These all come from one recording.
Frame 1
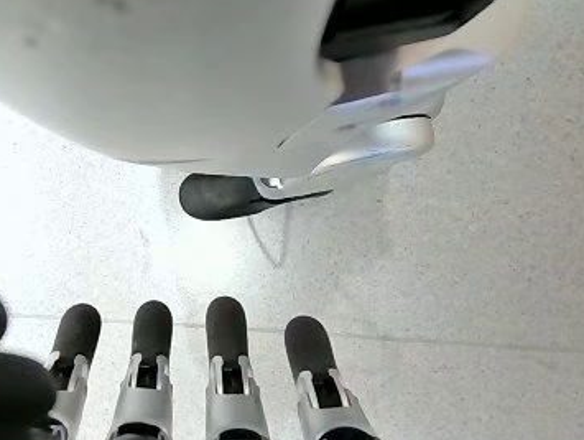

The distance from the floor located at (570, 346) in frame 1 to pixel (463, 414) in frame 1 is 5.6 inches.
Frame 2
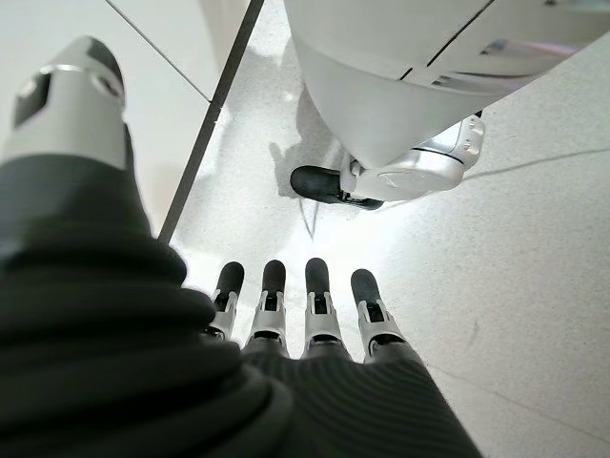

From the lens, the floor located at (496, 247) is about 26.4 inches away.
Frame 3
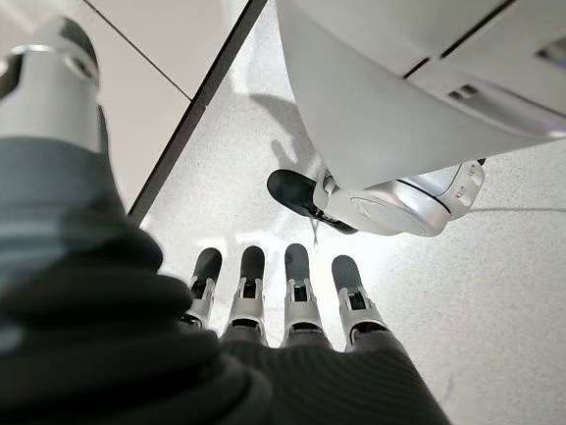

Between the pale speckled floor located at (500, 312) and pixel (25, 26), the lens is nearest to pixel (25, 26).
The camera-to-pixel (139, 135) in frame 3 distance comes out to 17.9 inches.
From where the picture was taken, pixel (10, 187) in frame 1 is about 25.4 inches away.
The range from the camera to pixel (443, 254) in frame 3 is 25.6 inches.
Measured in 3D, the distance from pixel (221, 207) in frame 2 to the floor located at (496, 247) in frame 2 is 23.7 inches.
